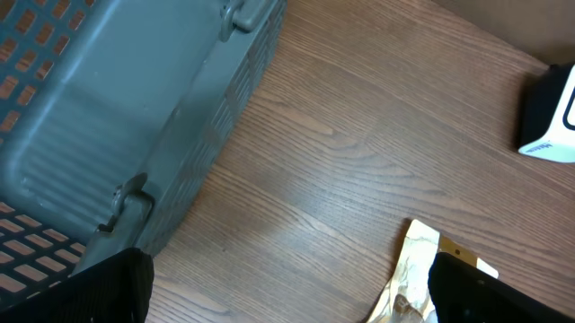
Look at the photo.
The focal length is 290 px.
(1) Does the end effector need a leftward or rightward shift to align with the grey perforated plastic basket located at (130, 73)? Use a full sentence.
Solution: With the gripper as reference, the grey perforated plastic basket located at (130, 73) sits to the left.
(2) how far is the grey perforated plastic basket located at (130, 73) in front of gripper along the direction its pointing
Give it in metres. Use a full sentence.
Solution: The grey perforated plastic basket located at (130, 73) lies ahead of the gripper tips, along the gripper axis, by 0.334 metres.
